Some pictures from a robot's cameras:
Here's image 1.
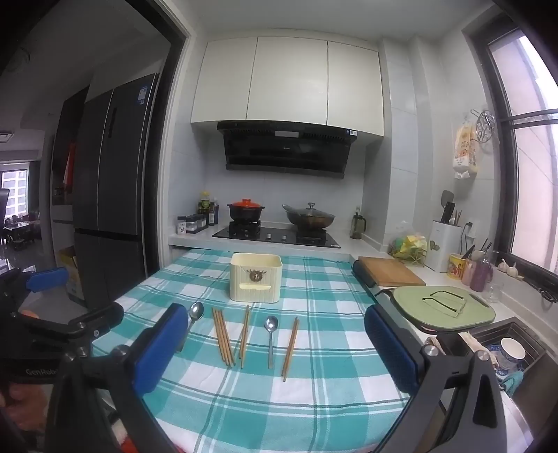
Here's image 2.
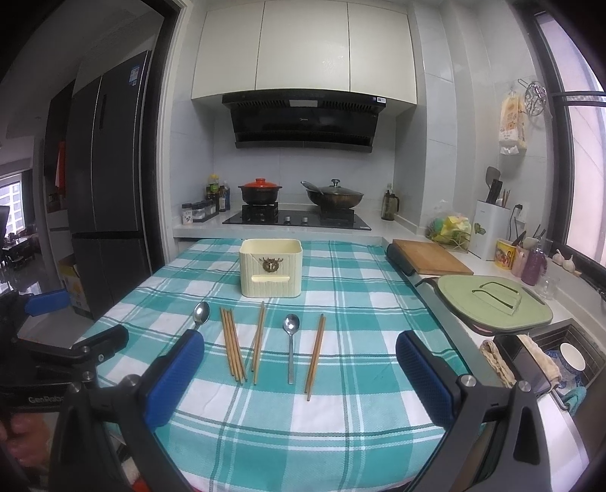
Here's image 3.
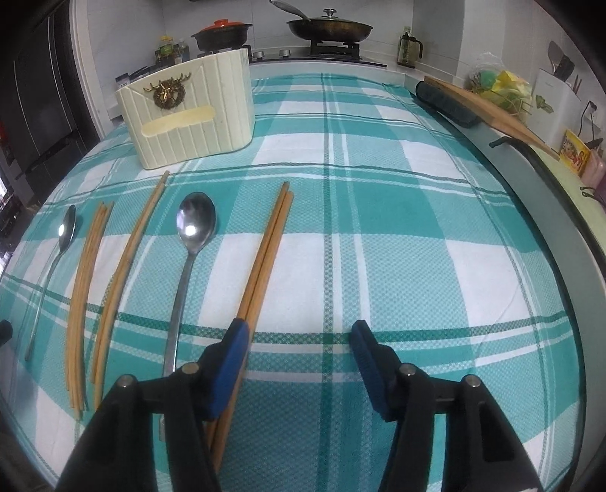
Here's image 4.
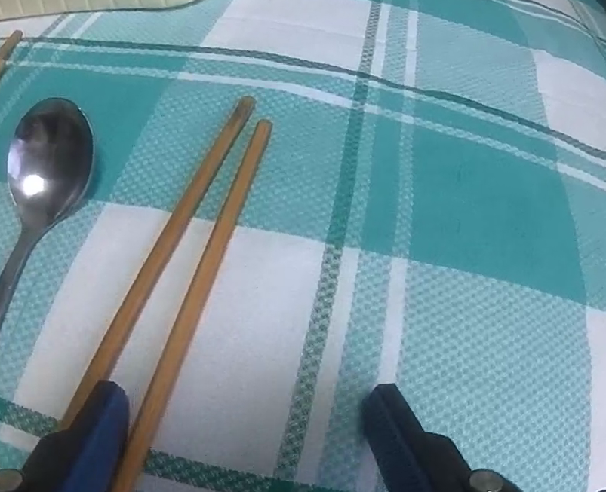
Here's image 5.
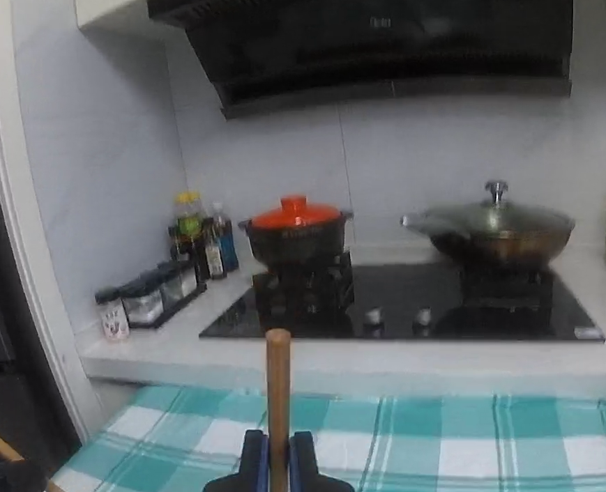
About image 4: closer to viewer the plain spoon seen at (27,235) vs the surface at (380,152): The plain spoon seen at (27,235).
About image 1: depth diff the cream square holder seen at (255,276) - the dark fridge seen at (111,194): -41.6 cm.
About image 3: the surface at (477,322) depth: 12.0 cm.
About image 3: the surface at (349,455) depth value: 8.5 cm.
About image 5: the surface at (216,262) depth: 114.4 cm.
